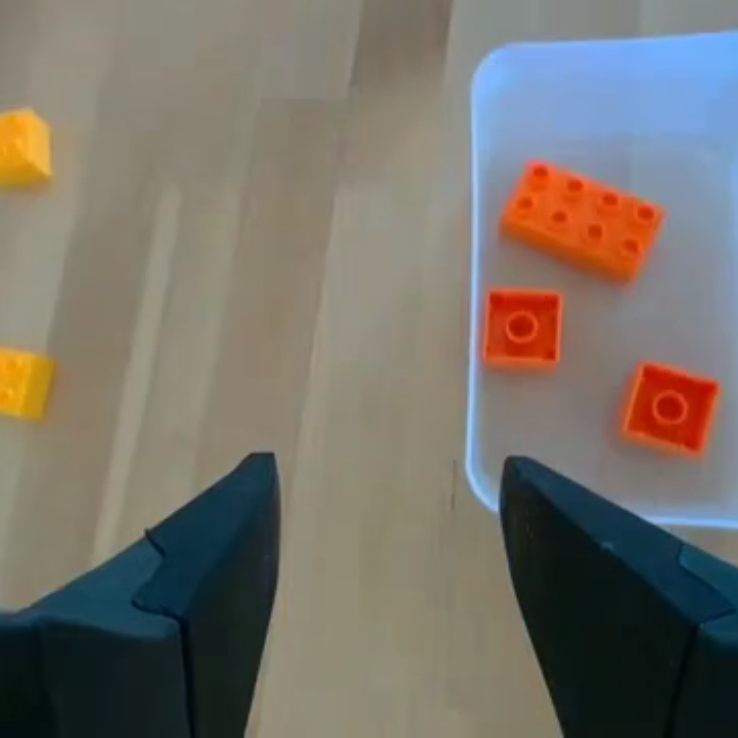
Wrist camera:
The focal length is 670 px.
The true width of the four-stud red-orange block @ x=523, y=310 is 0.033 m.
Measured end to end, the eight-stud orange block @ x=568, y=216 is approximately 0.064 m.
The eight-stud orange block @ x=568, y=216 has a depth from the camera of 0.295 m.
